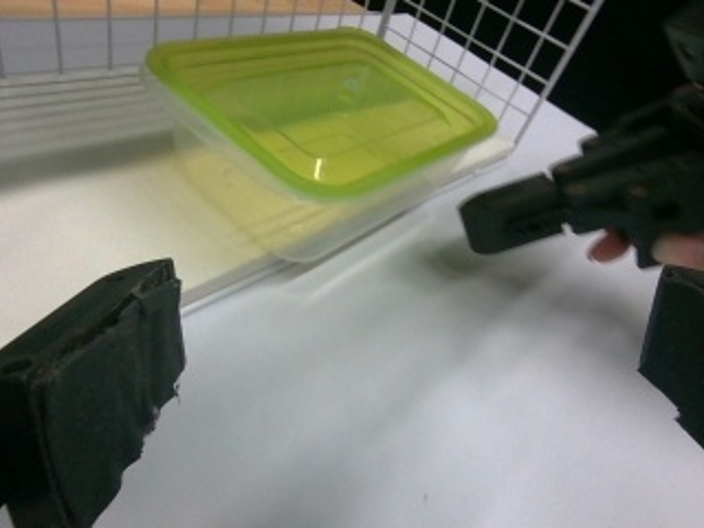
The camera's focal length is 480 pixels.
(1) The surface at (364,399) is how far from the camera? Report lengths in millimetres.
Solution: 186mm
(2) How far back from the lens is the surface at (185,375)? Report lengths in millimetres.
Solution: 171mm
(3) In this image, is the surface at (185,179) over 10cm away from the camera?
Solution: Yes
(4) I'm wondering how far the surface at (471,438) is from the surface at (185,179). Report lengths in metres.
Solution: 0.169m
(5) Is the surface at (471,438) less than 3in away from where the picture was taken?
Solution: No
